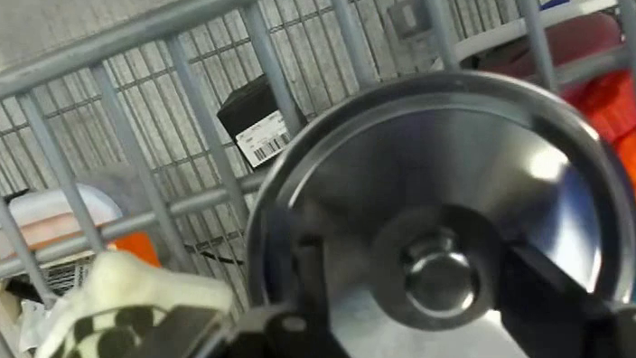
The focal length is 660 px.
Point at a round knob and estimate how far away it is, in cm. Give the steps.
Position in the image: (438, 268)
Endpoints: (415, 240), (459, 314)
Apparent size = √((459 − 415)² + (314 − 240)²) = 86 px
Real size ≈ 2.1 cm
Depth = focal length × real size ÷ apparent size = 660 × 2.1 ÷ 86 = 16.1 cm
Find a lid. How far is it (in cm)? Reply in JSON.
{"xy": [454, 155], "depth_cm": 16.1}
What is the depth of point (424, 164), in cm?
16.2
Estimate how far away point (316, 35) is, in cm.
85.3
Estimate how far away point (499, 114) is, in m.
0.157
